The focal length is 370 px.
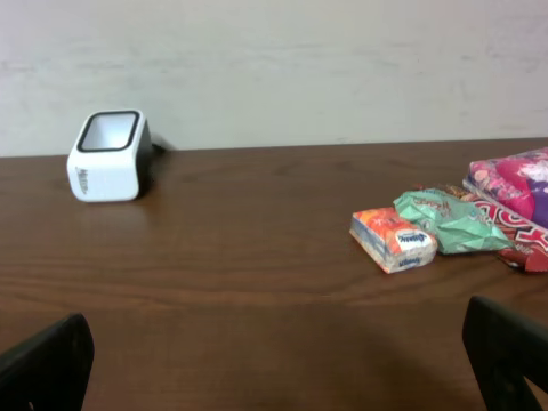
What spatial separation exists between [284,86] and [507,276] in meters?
0.384

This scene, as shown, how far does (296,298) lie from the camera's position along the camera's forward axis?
1.067 feet

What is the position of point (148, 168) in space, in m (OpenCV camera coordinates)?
(-0.185, -0.055, 0.546)

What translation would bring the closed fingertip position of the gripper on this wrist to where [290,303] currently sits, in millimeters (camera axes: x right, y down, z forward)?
(16, 50, 227)

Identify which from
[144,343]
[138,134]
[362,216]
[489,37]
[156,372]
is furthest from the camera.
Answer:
[489,37]

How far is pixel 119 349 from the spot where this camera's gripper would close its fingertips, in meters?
0.238

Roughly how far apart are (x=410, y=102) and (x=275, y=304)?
1.336ft

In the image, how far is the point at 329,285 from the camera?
33.8 cm

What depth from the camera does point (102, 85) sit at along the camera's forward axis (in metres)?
0.558

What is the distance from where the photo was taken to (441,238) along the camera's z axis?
350 millimetres

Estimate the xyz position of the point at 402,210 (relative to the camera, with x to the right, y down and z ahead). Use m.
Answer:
(0.132, 0.005, 0.383)

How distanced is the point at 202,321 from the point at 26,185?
0.393 metres

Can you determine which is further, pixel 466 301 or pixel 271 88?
pixel 271 88

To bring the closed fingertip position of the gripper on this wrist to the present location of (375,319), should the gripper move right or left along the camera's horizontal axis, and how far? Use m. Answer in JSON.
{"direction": "right", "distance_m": 0.084}

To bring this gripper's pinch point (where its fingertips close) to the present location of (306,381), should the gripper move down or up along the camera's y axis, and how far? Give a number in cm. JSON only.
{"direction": "down", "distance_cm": 8.9}

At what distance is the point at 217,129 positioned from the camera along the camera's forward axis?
1.949 ft

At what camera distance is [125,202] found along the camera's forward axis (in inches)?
18.68

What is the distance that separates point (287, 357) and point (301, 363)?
0.012 m

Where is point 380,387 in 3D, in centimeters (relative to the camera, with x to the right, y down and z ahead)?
(7.3, 12.4, 25.3)

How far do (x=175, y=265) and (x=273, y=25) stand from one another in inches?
14.10

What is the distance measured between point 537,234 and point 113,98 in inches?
22.63

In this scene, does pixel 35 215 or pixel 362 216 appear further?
pixel 35 215

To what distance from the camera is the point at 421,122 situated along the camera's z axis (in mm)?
589

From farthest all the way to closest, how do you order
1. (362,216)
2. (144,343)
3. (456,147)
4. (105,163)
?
(456,147) → (105,163) → (362,216) → (144,343)

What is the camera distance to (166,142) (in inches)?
23.86

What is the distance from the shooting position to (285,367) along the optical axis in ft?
0.882

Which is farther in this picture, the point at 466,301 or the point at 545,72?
the point at 545,72
